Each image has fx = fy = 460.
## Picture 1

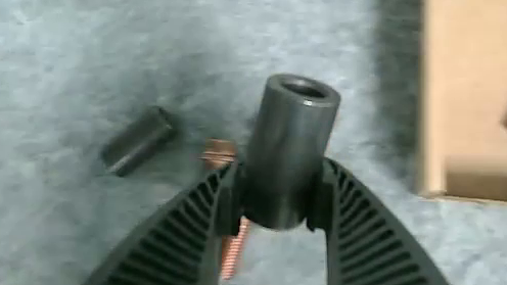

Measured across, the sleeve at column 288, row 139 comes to 1.9 cm.
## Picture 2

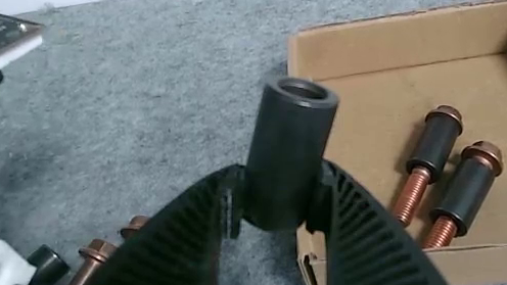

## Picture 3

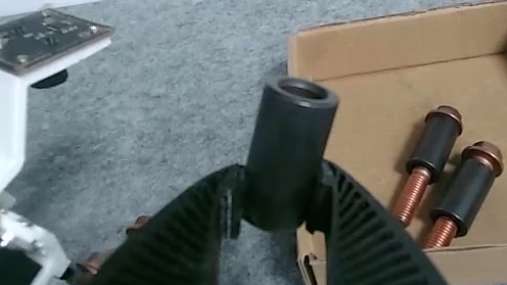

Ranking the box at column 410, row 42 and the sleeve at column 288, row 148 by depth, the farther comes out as the box.
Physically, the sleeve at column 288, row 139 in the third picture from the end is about 4.0 cm in length.
